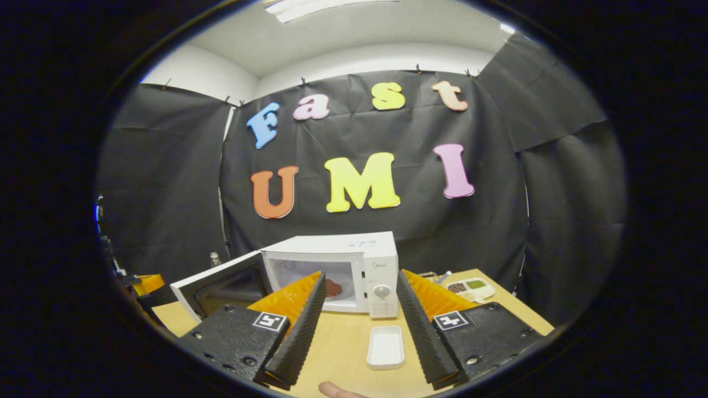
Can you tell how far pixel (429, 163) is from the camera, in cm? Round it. 86
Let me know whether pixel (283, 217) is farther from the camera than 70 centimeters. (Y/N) Y.
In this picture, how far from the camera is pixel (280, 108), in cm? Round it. 104
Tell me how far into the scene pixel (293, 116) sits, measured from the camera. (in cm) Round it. 101
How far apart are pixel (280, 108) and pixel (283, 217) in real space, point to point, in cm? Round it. 84
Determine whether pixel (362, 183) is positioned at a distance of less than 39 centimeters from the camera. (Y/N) N.
